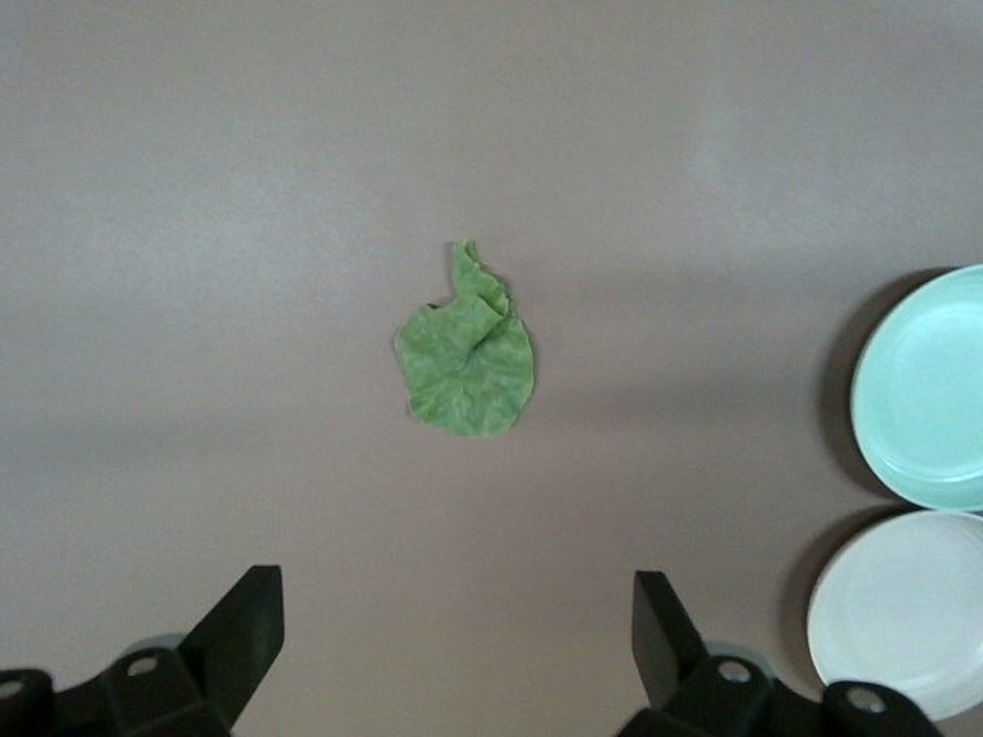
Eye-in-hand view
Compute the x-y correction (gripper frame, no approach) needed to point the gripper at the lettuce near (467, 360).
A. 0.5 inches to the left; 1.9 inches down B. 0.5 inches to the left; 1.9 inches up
B
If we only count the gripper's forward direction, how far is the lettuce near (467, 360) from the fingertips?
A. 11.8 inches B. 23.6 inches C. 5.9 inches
A
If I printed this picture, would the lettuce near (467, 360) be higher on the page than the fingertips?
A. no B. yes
B
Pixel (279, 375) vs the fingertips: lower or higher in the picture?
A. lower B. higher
B
